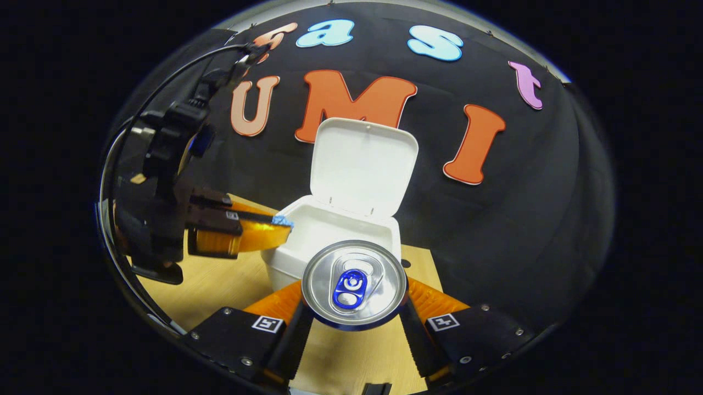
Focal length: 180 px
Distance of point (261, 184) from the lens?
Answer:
66.5 cm
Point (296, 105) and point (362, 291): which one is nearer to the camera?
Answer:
point (362, 291)
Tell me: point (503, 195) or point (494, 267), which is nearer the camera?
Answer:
point (503, 195)
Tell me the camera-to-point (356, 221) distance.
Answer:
35.5 cm
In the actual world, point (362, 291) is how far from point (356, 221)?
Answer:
25.7 cm
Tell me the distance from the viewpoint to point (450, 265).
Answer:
67.6 cm
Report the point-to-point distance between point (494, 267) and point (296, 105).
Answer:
108.4 cm
